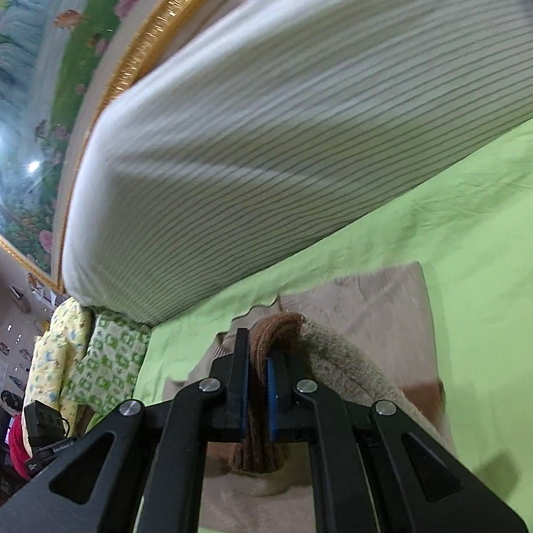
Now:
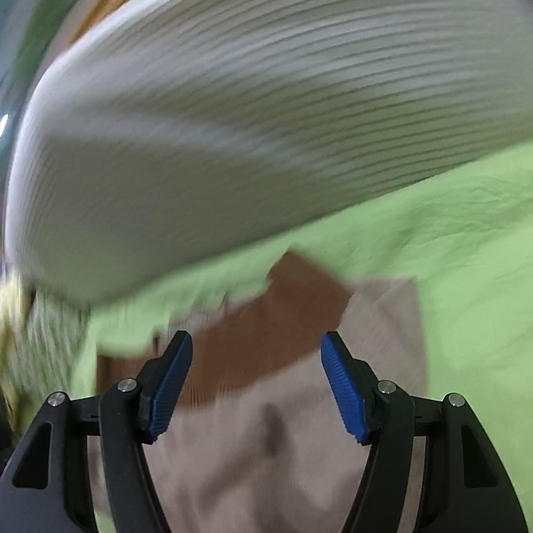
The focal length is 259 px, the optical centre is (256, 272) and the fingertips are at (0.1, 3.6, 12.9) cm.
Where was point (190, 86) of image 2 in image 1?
[234, 136]
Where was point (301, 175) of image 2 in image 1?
[323, 195]
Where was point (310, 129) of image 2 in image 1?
[324, 160]
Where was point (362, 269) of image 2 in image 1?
[379, 260]
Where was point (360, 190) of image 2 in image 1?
[369, 201]
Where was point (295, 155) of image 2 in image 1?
[316, 181]
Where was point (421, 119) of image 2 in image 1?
[408, 137]
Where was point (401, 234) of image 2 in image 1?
[406, 229]
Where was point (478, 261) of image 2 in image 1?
[469, 241]
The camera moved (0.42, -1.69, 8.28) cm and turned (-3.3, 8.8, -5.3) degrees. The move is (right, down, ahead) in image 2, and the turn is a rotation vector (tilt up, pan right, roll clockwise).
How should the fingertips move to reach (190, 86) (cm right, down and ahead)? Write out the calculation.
In image 1: (234, 136)
Lens distortion: too large to triangulate
Estimated depth: about 17.7 cm
Right of the camera: about -5.7 cm
Down from the camera: about -16.1 cm
From the fingertips = (right, down, depth) - fingertips = (-5.7, -16.1, 17.7) - (0.1, 3.6, 12.9) = (-5.8, -19.7, 4.8) cm
Is that point where the fingertips would close? no
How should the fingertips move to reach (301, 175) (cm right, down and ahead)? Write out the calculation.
In image 1: (323, 195)
Lens distortion: too large to triangulate
Estimated depth: about 24.3 cm
Right of the camera: about 4.4 cm
Down from the camera: about -9.7 cm
From the fingertips = (right, down, depth) - fingertips = (4.4, -9.7, 24.3) - (0.1, 3.6, 12.9) = (4.3, -13.3, 11.4) cm
Is that point where the fingertips would close? no
